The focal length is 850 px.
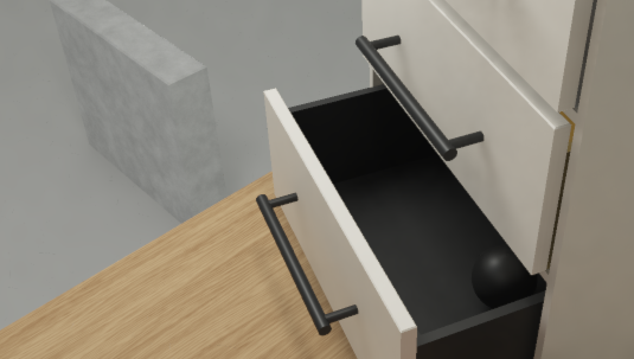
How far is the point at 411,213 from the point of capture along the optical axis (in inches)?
33.00

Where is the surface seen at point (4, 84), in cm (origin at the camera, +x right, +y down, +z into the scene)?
(-97.6, -29.9, 274.5)

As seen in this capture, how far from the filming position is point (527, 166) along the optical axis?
545mm

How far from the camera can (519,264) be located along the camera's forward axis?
27.83 inches

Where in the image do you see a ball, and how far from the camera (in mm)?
[501, 277], 703 mm

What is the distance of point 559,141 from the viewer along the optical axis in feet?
1.668

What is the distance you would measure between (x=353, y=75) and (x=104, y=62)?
34.36 inches

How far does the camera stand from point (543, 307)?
606 millimetres

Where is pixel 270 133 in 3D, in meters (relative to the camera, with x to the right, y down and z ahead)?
(-0.043, -0.044, 0.808)

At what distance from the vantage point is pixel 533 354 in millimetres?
654

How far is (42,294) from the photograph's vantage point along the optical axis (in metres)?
2.067

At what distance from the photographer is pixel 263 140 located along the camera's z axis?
2.468 m

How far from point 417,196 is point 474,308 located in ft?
0.504
